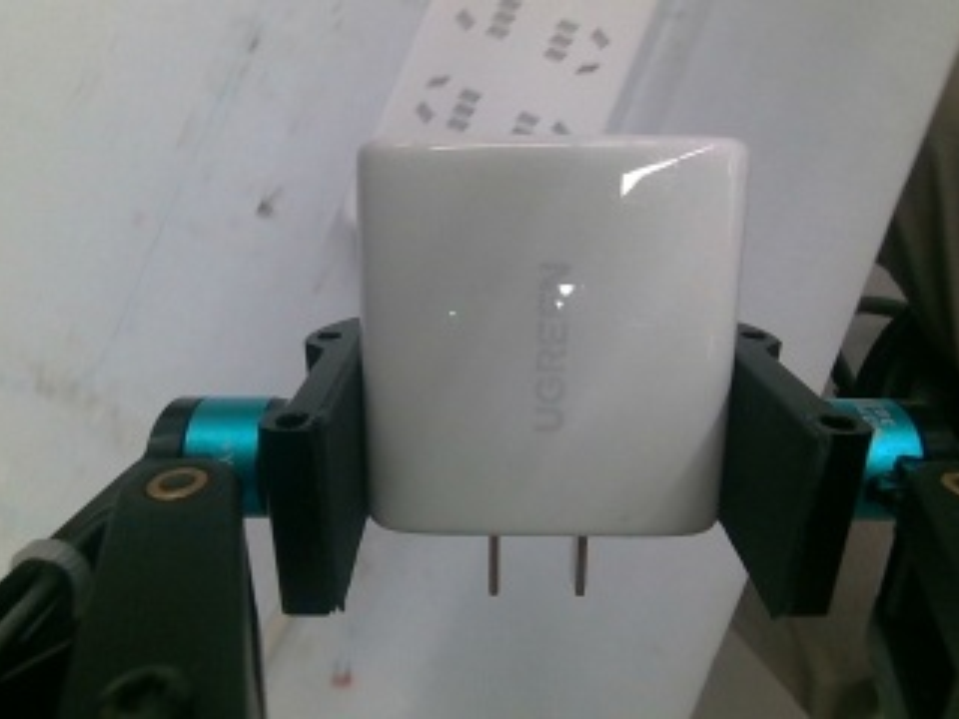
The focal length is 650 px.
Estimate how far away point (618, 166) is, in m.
0.082
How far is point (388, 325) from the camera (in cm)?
8.8
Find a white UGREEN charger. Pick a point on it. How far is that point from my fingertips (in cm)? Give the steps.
Where the fingertips would meet: at (532, 402), depth ≈ 11.4 cm
White UGREEN charger: at (552, 247), depth ≈ 8.4 cm
Forward = object depth - fingertip depth = 8.4 - 11.4 = -3.0 cm
Right of the fingertips ≈ 0.0 cm
Down from the fingertips ≈ -2.2 cm
Distance = √(forward² + right² + down²) = √((-3.0)² + 0.0² + (-2.2)²) = 3.7 cm
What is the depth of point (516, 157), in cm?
8.2
